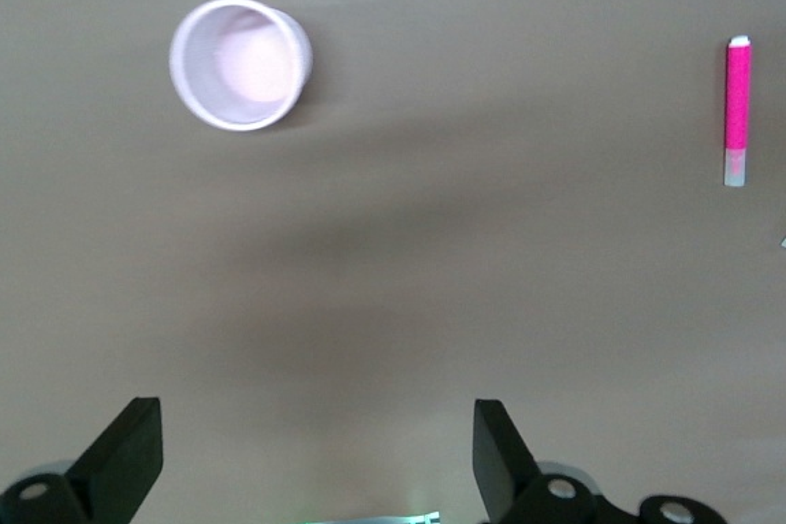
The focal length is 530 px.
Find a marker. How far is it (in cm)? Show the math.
Pixel: (738, 47)
Edge pixels: (734, 186), (740, 36)
Apparent size = sqrt((740 - 734)**2 + (186 - 36)**2) = 150 px
Physical size ~ 13.4 cm
Distance = focal length * physical size / apparent size = 530 * 13.4 / 150 = 47.3 cm
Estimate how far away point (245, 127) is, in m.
0.412
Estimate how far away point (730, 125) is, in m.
0.459
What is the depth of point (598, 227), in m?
0.499
